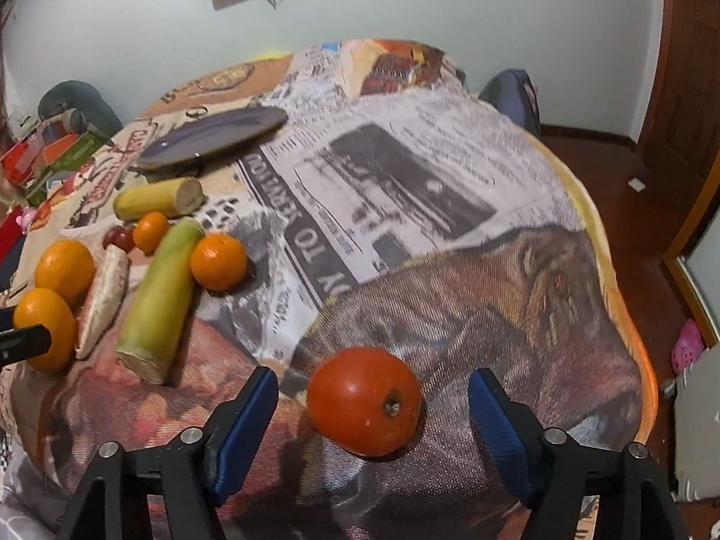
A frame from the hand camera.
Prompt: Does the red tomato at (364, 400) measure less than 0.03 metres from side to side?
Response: no

